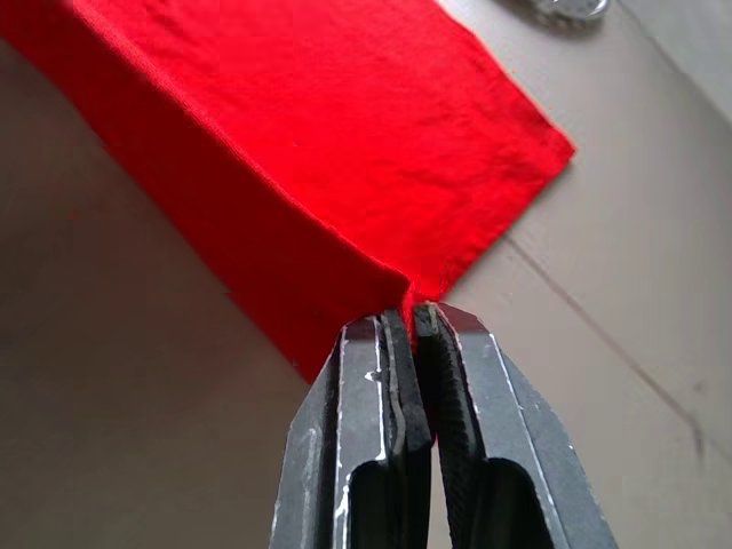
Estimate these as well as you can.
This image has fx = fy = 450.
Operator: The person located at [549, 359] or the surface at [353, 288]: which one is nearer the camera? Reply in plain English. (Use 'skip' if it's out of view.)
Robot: skip
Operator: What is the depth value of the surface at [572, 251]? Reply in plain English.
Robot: From the look of it, the surface at [572, 251] is 285 mm from the camera.
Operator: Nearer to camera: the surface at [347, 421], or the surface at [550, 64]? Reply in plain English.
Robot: Measured from the camera, the closer of the surface at [347, 421] and the surface at [550, 64] is the surface at [347, 421].
